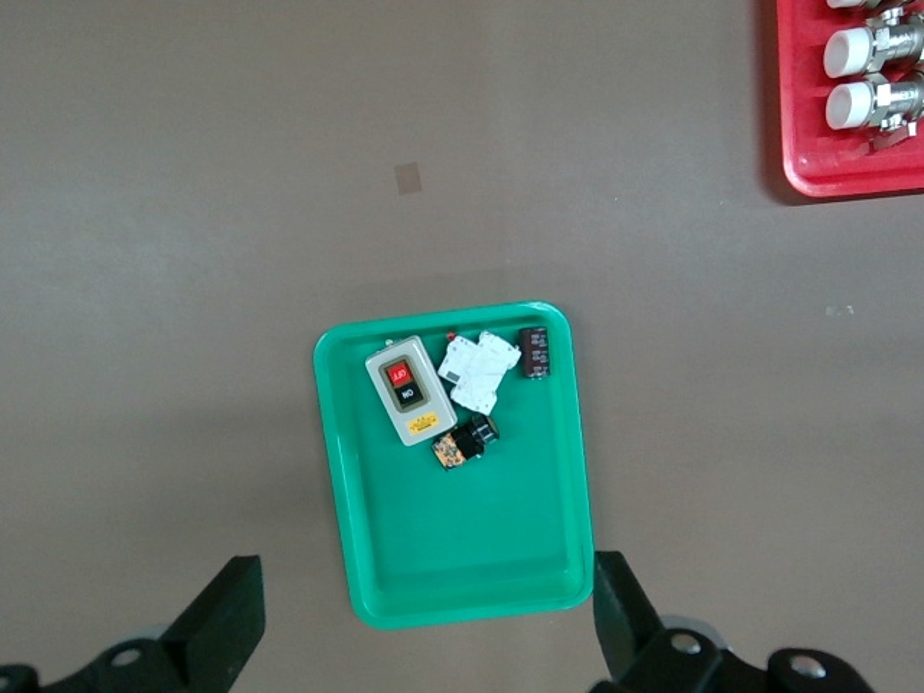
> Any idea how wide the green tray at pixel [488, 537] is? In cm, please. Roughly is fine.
26 cm
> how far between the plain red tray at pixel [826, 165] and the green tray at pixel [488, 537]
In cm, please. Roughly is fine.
52 cm
